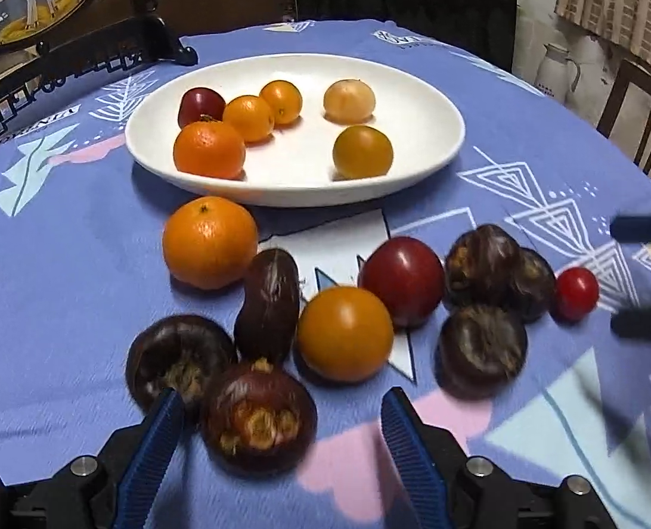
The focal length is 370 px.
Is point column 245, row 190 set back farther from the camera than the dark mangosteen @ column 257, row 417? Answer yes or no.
yes
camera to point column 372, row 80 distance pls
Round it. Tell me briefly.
Somewhere near 0.33 metres.
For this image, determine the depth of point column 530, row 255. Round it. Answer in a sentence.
The depth is 0.17 metres.
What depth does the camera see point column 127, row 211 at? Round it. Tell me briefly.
0.22 metres.
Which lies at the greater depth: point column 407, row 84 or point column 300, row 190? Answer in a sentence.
It's point column 407, row 84.
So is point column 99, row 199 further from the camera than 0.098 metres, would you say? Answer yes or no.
yes
